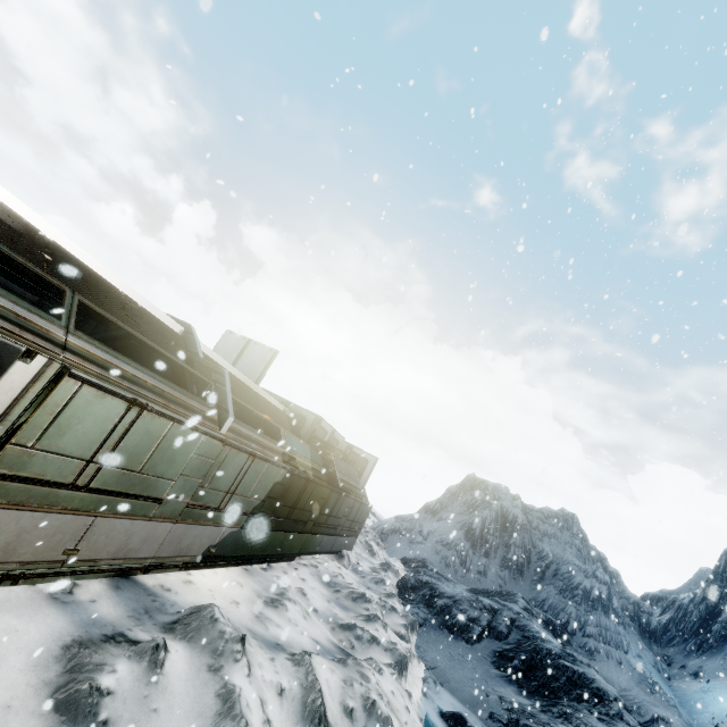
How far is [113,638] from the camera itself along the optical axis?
497 centimetres

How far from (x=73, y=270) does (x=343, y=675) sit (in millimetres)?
9470

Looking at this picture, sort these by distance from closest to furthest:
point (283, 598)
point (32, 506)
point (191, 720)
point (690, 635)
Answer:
point (191, 720) → point (32, 506) → point (283, 598) → point (690, 635)

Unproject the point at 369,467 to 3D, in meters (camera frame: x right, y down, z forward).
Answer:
(0.33, 5.43, 18.98)

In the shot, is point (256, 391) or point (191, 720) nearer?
point (191, 720)

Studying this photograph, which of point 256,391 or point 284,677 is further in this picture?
point 256,391

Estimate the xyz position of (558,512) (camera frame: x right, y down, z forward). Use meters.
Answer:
(19.58, 15.01, 36.53)

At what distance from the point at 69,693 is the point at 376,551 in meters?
22.6

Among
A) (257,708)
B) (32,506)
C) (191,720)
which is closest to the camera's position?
(191,720)

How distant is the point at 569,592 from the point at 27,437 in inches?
1364

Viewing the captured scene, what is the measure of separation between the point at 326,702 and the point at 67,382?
6.83m

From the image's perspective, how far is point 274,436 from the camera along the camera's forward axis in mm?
15641

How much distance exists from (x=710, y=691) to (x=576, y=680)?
22.3 m

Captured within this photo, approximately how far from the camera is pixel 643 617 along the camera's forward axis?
32250 millimetres

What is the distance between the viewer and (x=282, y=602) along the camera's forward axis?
8938mm

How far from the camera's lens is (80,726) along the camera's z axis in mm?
3920

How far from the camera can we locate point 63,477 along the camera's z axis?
5.09m

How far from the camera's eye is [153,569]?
7234mm

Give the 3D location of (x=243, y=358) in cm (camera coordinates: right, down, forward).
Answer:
(-591, -25, 1792)

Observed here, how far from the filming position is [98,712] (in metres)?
4.06

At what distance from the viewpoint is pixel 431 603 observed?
58.1 feet

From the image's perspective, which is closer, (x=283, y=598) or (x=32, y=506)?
(x=32, y=506)

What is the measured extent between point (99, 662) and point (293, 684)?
10.4ft
